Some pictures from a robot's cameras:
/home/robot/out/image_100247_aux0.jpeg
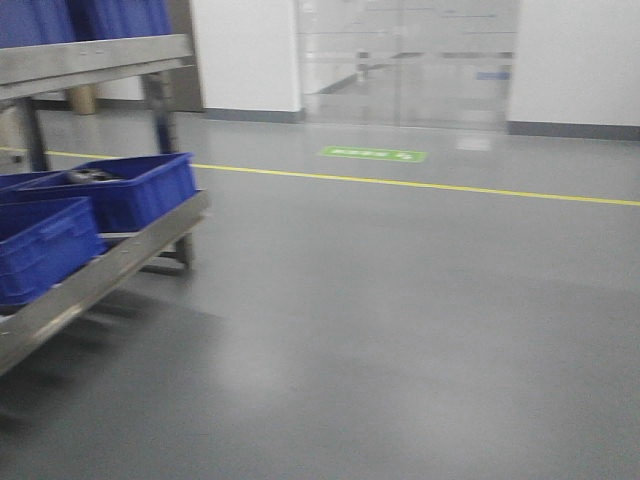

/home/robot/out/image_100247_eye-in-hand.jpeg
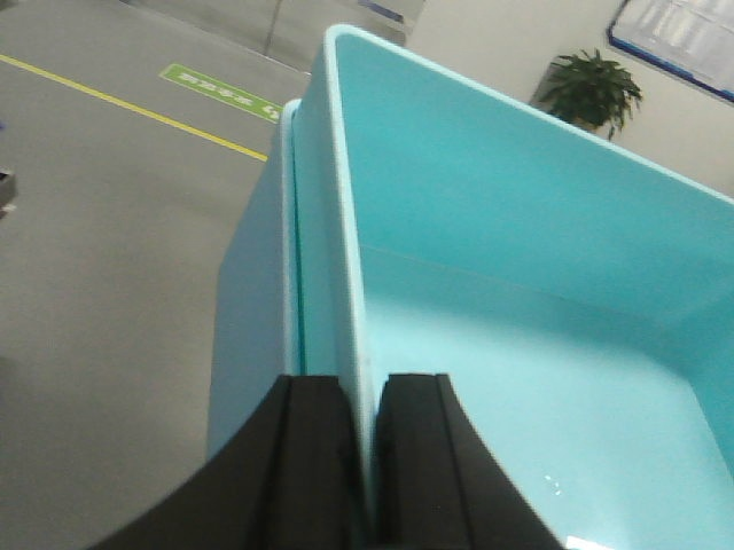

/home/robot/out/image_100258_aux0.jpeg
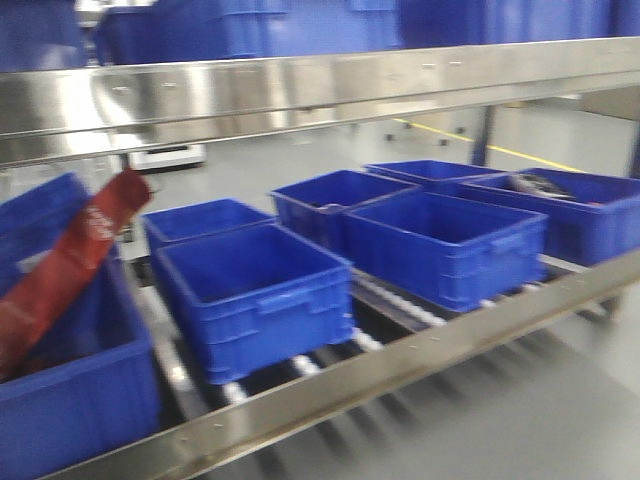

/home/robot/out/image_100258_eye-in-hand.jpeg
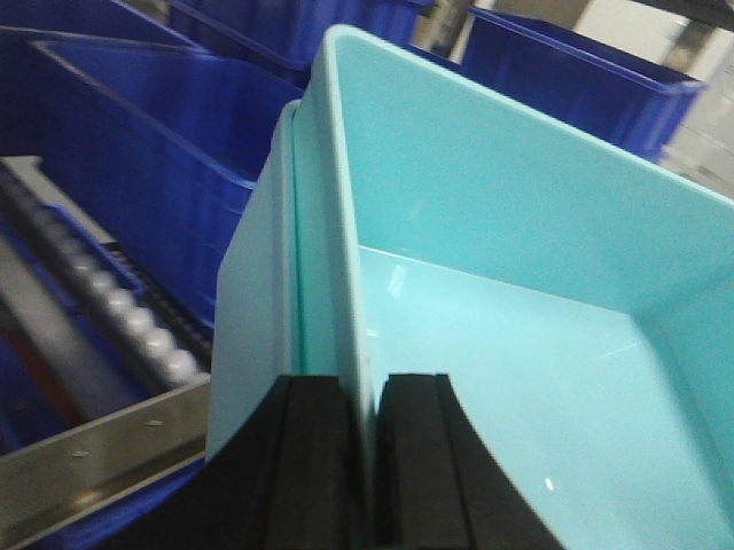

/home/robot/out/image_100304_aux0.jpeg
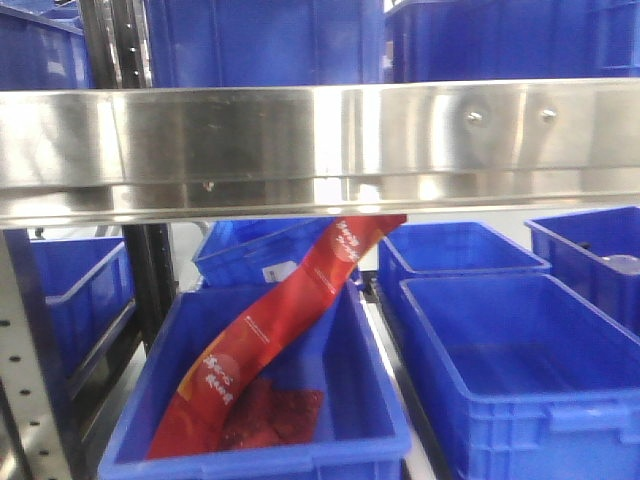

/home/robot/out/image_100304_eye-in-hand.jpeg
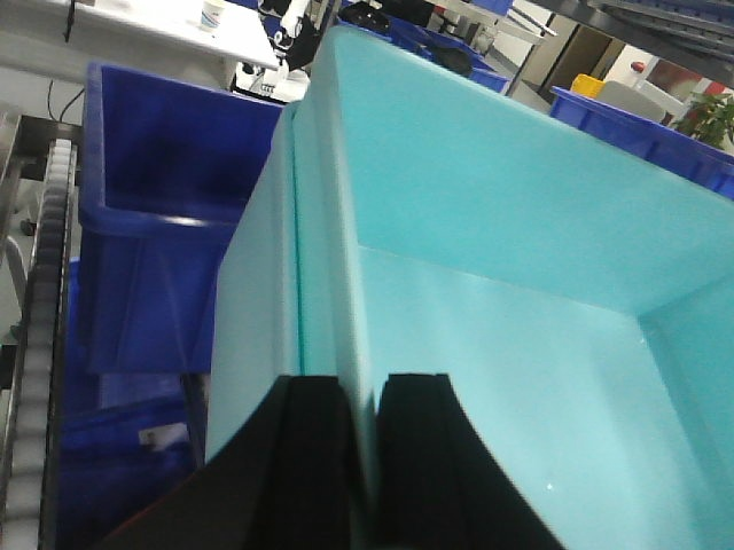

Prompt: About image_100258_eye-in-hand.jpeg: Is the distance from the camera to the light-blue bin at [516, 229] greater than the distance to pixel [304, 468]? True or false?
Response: True

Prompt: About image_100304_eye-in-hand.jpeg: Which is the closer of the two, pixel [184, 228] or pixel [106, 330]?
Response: Pixel [184, 228]

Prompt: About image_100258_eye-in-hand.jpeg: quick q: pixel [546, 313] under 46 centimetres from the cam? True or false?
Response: True

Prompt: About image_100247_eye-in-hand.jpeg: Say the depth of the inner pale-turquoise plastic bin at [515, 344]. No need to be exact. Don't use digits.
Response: Twenty-eight centimetres

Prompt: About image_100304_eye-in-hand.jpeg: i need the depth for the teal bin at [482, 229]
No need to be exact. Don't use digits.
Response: Thirty centimetres

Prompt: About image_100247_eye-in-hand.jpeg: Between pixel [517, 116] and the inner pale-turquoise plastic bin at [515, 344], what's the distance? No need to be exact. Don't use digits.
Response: Twelve centimetres

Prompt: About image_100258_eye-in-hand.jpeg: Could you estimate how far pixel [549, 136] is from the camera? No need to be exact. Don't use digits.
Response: Twenty-four centimetres

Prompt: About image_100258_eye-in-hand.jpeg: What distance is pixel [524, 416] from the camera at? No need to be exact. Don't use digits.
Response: Twenty-five centimetres

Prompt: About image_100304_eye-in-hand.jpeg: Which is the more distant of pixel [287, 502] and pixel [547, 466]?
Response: Pixel [547, 466]

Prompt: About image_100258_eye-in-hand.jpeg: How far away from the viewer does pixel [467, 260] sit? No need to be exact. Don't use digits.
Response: Twenty-nine centimetres

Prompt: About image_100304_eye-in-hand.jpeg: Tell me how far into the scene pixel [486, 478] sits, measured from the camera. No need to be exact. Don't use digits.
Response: Eight centimetres

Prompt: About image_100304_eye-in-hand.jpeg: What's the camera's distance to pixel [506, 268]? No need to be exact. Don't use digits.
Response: Thirty-one centimetres

